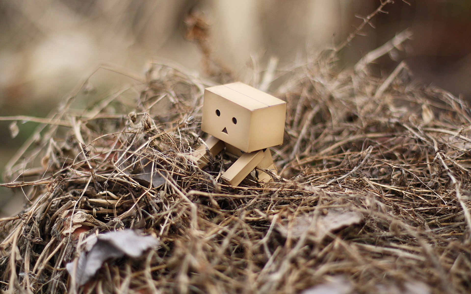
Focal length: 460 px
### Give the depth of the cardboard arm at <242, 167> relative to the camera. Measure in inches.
9.6

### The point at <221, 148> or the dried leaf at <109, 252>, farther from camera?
point at <221, 148>

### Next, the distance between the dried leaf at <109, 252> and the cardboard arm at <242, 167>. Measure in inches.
3.1

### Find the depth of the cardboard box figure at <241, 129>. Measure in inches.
9.6

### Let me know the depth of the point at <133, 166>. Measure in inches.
10.1

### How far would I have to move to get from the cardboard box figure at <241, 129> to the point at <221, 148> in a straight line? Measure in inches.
1.3

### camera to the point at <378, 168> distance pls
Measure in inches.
10.7

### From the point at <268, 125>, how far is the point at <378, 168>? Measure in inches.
3.0

